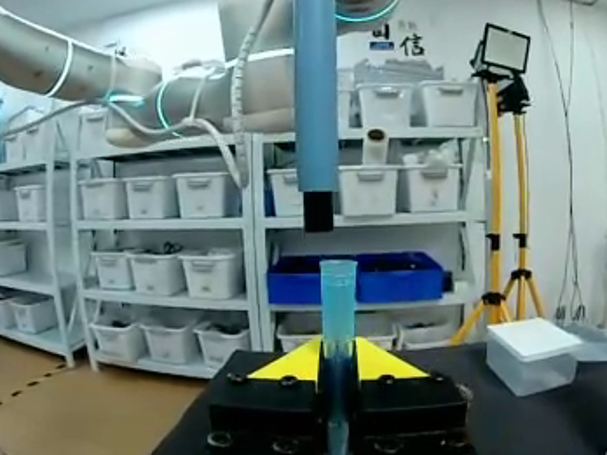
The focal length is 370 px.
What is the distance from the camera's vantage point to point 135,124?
55.0 centimetres

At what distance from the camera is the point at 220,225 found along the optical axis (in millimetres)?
1836

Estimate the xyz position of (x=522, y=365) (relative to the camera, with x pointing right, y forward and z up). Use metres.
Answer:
(0.274, 0.387, -0.182)

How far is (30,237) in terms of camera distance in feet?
8.455

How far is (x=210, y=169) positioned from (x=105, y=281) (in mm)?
983

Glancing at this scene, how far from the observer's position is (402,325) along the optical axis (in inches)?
81.05

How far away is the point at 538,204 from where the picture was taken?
2096mm

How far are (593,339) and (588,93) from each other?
8.335ft

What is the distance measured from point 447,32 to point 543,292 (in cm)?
192.0

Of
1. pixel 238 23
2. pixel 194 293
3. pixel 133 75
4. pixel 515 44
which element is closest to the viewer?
pixel 238 23

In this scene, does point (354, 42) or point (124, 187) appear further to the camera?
point (354, 42)

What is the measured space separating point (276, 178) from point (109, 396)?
5.096 feet

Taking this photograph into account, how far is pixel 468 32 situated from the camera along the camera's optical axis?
209.0cm

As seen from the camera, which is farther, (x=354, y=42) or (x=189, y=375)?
(x=354, y=42)

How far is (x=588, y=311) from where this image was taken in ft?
6.846

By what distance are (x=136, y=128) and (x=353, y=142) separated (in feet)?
4.876

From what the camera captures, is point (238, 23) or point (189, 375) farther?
point (189, 375)

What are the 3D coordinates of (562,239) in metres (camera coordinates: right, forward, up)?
(1.774, 2.085, -0.108)

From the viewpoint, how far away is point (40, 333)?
218.4cm

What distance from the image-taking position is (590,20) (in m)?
1.931

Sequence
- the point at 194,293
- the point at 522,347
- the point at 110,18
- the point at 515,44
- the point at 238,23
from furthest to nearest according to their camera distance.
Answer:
the point at 110,18 → the point at 194,293 → the point at 515,44 → the point at 522,347 → the point at 238,23

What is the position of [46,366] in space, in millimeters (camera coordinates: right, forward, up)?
(-1769, 1920, -959)

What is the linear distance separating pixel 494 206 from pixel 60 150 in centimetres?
262.9
